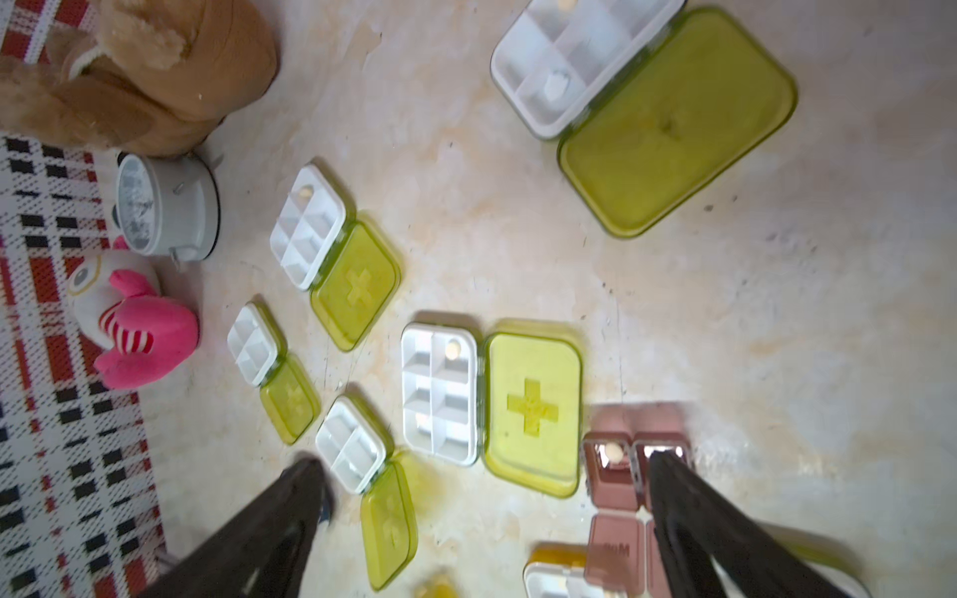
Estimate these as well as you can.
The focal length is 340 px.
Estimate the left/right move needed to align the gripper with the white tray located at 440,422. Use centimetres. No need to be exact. 3 cm to the left.
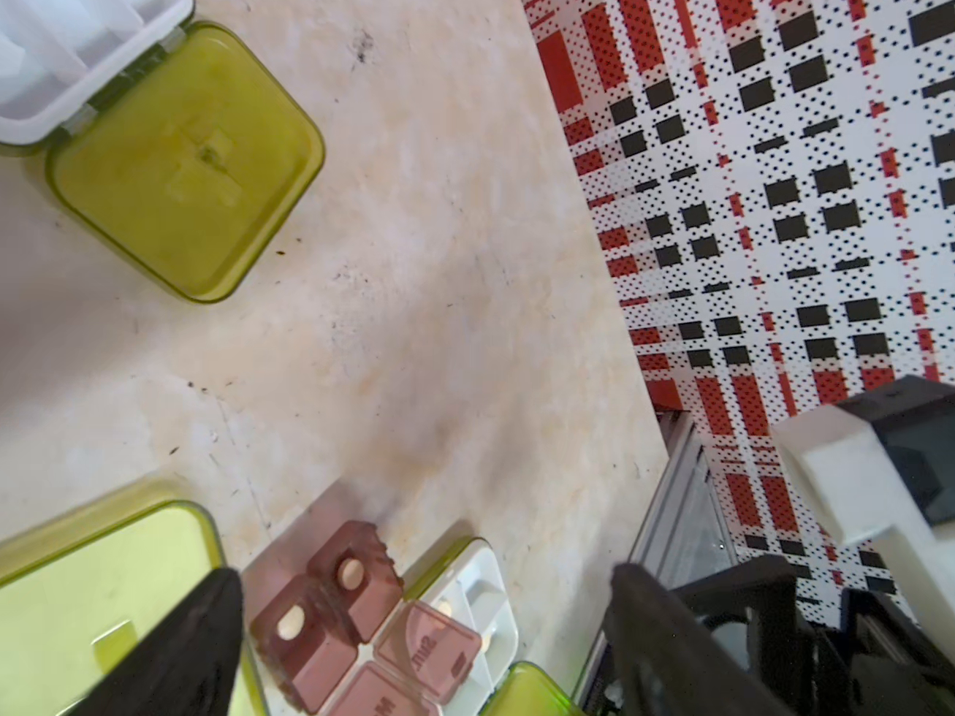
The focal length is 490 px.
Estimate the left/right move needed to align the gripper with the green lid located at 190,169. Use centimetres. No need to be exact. 9 cm to the left.
